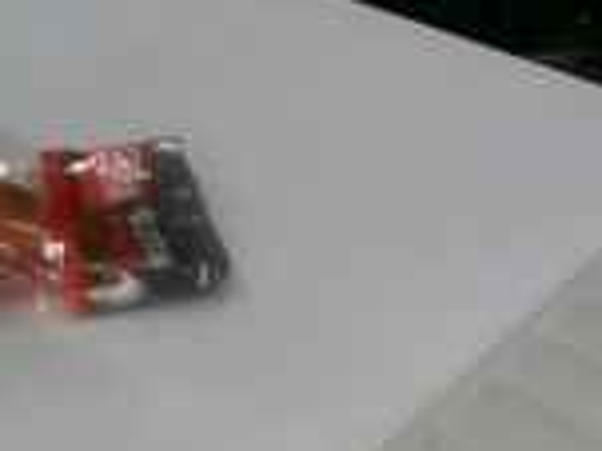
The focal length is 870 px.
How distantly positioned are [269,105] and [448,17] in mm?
1379

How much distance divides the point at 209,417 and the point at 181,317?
56mm

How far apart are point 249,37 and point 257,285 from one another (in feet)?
0.866

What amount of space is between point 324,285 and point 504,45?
6.005 feet

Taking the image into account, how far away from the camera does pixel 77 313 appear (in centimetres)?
33.9

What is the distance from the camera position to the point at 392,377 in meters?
0.328

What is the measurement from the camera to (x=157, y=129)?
47.3 cm

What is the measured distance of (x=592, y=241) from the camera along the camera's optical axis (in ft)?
1.354

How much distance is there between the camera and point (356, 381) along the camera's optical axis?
325 millimetres

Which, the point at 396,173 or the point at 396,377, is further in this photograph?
the point at 396,173

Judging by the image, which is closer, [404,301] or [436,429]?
[436,429]

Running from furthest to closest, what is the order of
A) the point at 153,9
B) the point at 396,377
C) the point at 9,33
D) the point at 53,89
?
the point at 153,9
the point at 9,33
the point at 53,89
the point at 396,377

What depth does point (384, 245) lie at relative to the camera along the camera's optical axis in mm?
398

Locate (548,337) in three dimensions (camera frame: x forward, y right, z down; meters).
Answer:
(0.261, 0.073, 0.033)

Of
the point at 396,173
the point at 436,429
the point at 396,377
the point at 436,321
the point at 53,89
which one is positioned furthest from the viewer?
the point at 53,89

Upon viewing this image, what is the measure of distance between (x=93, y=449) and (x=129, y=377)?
0.036 meters

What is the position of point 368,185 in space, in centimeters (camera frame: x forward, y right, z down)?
(44.0, 3.3, -1.9)

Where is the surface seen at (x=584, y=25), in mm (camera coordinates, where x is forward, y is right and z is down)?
(2245, 700, -493)

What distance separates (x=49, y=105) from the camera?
487 mm

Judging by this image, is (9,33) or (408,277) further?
(9,33)

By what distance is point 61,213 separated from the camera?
37.2 centimetres

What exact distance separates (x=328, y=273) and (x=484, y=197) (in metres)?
0.104

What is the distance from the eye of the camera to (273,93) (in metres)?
0.517
